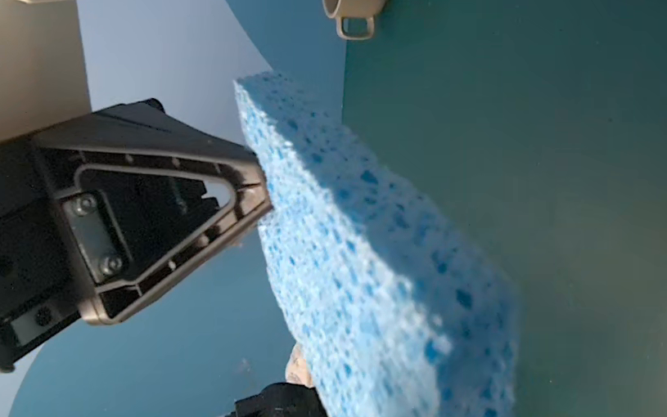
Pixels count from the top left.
Question: Of point [435, 346] and point [625, 218], which sits deeper in the scene?
Answer: point [625, 218]

Question: How far is point [54, 280] from me, looking through this camera?
Answer: 18.9cm

Question: Camera-to-point [2, 331] range?
Answer: 18.3cm

Question: What distance separates point [242, 42] from point [283, 110]?
Answer: 56.2cm

Question: Of the two, point [458, 33] and point [242, 42], which is closest to the camera?
Answer: point [458, 33]

Question: What is the distance between the camera and point [283, 110]?
Answer: 13.9cm

